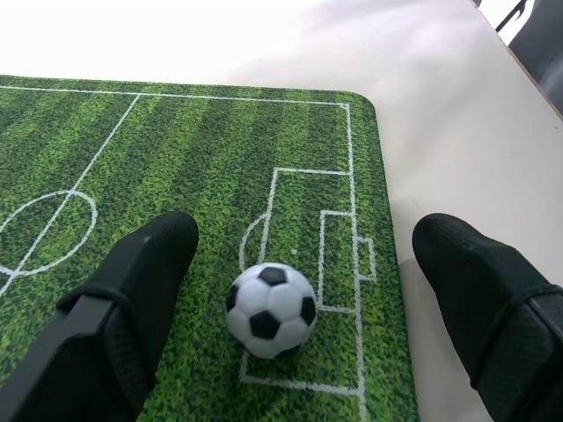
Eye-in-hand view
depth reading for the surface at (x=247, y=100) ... 0.171 metres
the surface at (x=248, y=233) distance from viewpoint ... 0.116 metres
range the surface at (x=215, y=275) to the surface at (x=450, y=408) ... 0.070 metres
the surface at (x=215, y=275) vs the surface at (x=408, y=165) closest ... the surface at (x=215, y=275)
